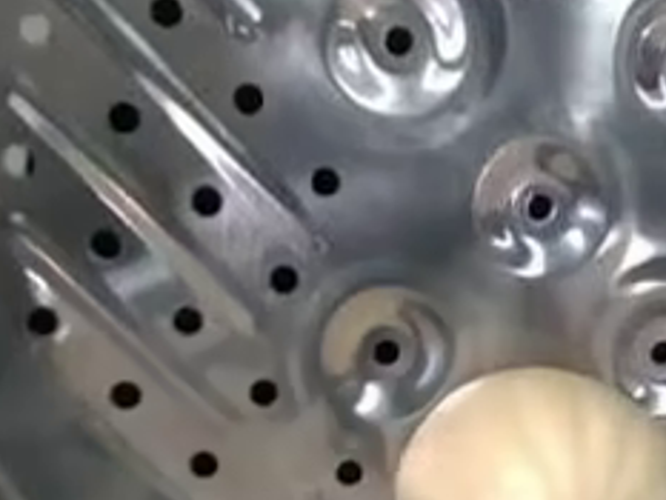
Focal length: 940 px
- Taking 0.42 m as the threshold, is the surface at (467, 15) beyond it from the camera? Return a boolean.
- False
